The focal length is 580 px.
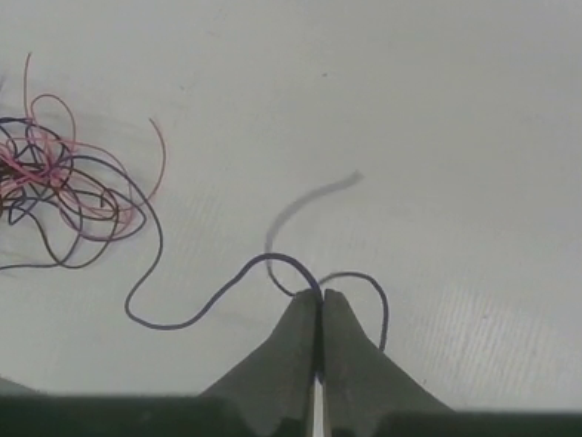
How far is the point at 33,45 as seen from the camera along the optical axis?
432 mm

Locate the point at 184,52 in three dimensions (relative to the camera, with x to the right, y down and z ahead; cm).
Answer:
(-7.5, -11.8, 41.4)

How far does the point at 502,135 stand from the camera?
0.372 meters

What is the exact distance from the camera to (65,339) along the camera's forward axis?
397mm

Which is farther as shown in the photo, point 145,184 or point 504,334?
point 145,184

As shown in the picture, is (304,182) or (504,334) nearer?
(504,334)

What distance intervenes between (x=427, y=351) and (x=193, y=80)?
0.801 ft

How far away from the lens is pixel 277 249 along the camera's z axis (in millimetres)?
385

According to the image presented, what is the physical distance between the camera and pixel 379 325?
369 mm

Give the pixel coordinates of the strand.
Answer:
(202, 316)

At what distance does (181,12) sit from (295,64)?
0.093m

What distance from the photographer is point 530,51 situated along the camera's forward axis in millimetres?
377

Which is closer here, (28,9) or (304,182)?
(304,182)

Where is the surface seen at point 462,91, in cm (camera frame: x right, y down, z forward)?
(11.5, -8.6, 38.0)

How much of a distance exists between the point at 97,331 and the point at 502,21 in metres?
0.346

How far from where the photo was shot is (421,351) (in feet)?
1.190

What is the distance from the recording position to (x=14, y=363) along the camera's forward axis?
400 millimetres

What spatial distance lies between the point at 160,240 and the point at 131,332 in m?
0.065
